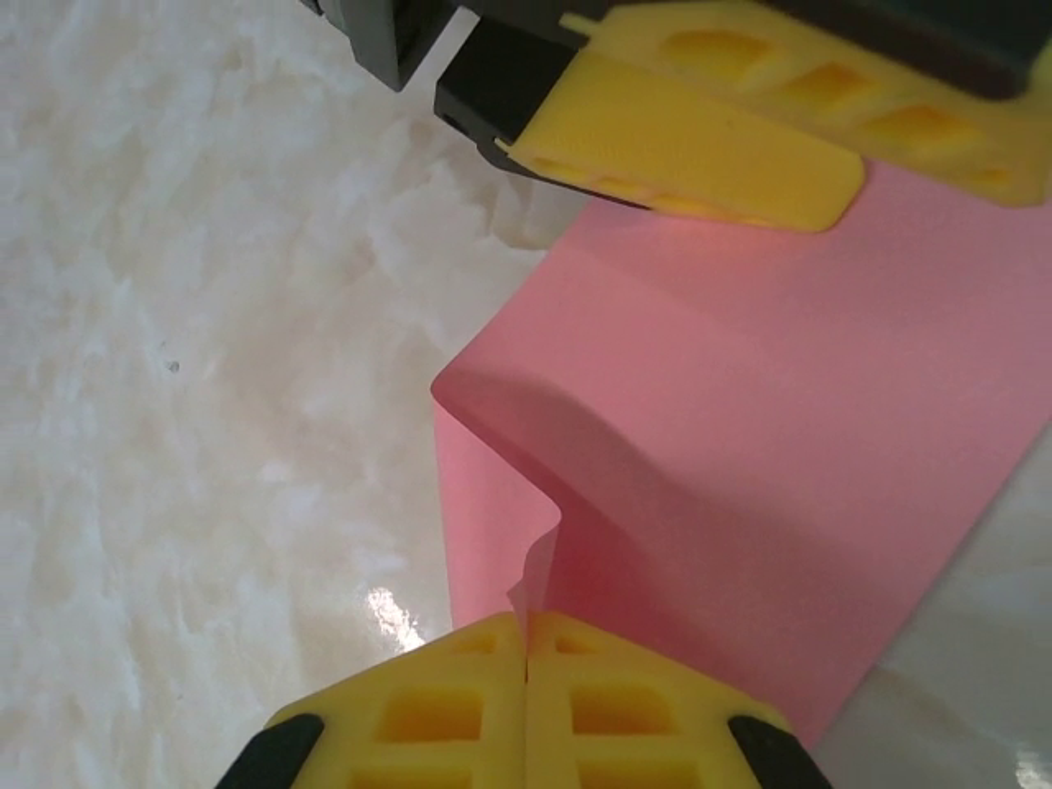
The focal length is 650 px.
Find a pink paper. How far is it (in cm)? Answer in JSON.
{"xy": [725, 439], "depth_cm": 12.1}
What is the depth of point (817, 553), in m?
0.11
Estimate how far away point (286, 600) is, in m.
0.15
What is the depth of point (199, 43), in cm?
22.8
